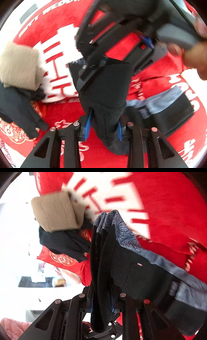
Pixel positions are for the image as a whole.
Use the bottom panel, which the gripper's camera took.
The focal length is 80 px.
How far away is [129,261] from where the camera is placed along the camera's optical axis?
0.187m

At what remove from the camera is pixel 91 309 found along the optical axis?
66 mm

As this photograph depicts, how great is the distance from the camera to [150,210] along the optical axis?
0.155 m

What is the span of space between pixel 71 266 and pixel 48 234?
0.277 metres

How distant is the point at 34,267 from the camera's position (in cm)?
270.0

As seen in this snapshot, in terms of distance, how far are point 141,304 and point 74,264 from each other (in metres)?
0.521

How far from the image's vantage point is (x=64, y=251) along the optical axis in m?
0.413

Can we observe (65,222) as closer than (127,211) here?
No

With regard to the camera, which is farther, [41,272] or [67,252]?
[41,272]

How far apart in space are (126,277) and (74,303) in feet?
0.536

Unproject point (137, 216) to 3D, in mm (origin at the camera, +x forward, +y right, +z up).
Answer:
(205, 113, 135)

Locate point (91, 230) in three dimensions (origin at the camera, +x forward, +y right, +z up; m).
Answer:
(0.463, -0.064, 0.182)

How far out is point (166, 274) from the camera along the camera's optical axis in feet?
0.480

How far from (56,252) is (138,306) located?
50.2 cm

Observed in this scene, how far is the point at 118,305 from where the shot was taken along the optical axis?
67mm

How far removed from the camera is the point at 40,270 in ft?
9.488
